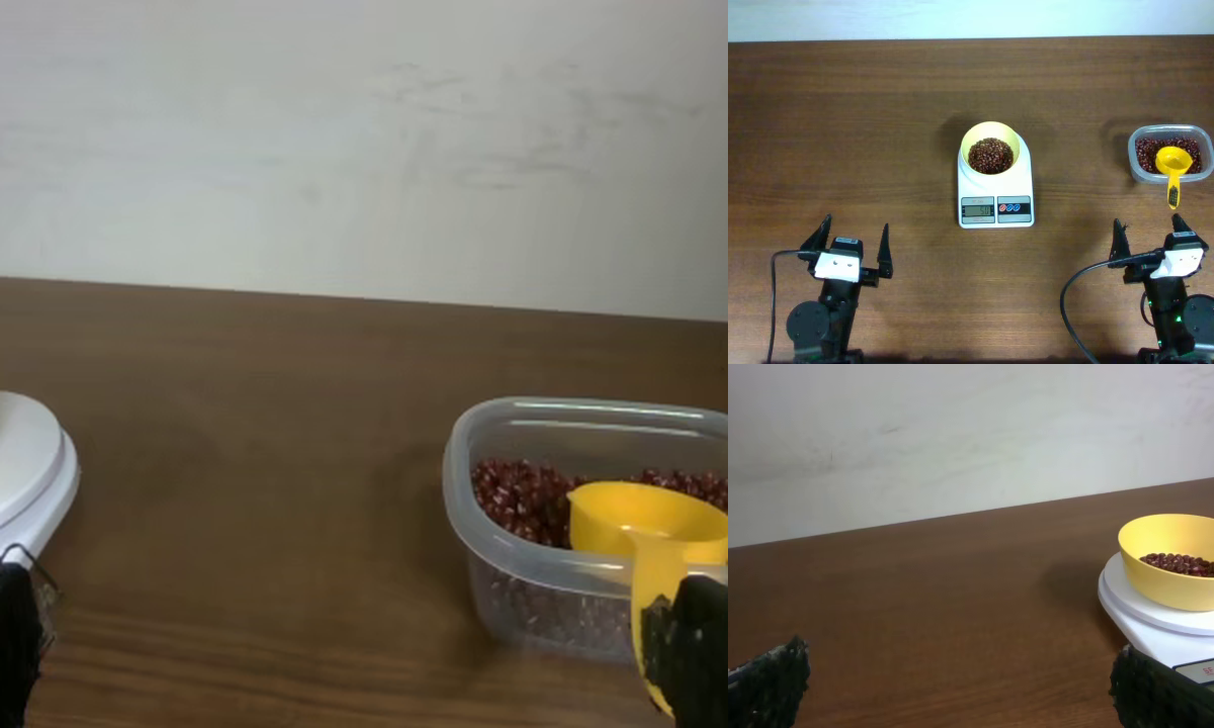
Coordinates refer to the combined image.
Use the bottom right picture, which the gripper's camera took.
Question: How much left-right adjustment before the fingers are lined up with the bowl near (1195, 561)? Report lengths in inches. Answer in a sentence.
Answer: Laterally, the bowl near (1195, 561) lies away from the gripper tips by 9.4 in to the right.

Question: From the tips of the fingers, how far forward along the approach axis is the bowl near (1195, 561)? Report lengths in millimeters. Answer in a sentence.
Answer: In the gripper's forward direction, the gap from the tips to the bowl near (1195, 561) measures 228 mm.

